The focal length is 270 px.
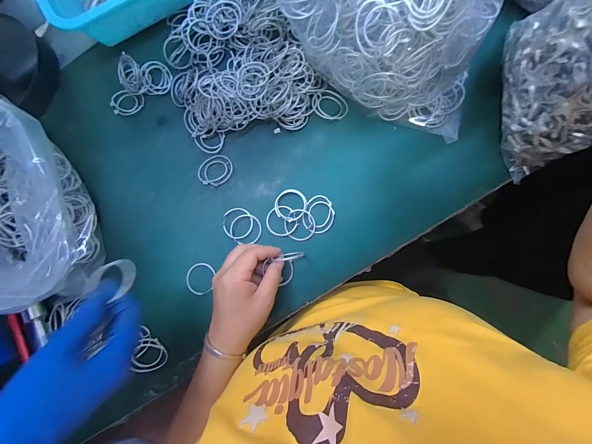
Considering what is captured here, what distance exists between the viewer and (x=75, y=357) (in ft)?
0.678

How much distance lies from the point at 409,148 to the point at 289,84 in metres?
0.174

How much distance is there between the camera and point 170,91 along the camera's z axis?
0.382 metres

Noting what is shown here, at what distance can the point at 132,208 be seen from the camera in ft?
1.226

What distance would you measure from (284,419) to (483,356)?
14.8cm

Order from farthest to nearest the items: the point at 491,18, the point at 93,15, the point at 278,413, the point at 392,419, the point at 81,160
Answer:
the point at 81,160 > the point at 93,15 > the point at 491,18 > the point at 278,413 > the point at 392,419

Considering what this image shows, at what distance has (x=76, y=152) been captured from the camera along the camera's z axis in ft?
1.246

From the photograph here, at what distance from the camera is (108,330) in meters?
0.228

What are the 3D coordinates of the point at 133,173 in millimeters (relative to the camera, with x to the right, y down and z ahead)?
(-223, -67, 373)

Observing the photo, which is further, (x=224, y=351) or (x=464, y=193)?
(x=464, y=193)

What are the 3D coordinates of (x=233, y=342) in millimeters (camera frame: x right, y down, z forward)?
(-67, 129, 292)

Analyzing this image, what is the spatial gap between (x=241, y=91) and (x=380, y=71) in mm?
165

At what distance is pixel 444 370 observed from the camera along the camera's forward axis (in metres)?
0.176

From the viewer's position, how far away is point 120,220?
0.376m

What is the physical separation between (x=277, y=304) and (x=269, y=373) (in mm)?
105

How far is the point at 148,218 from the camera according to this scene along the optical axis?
0.375m

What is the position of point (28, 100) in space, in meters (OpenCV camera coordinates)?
(-0.396, -0.180, 0.403)

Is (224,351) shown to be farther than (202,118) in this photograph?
No

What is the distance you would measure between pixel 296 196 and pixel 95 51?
35.8 centimetres

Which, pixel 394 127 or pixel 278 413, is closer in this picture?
pixel 278 413

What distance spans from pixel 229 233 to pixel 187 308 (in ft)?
0.365

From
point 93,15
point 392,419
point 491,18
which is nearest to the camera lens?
point 392,419

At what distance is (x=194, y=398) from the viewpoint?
30.7cm
